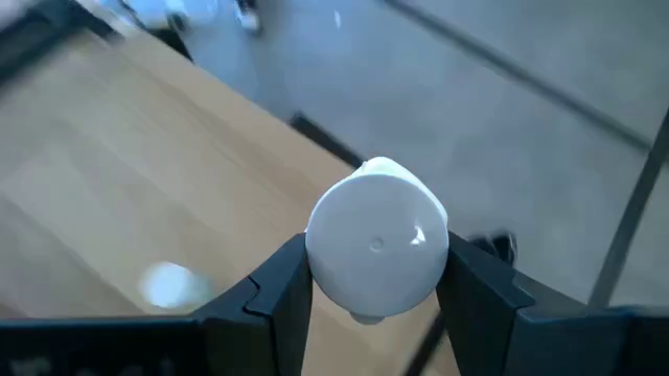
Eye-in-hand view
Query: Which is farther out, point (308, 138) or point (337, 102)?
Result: point (337, 102)
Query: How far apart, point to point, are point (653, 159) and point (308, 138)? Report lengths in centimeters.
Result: 183 centimeters
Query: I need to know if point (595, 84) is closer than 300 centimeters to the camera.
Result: yes
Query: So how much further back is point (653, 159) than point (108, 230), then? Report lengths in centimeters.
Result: 121 centimeters
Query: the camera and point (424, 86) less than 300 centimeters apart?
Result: yes
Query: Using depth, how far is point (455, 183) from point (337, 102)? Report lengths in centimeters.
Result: 59 centimeters
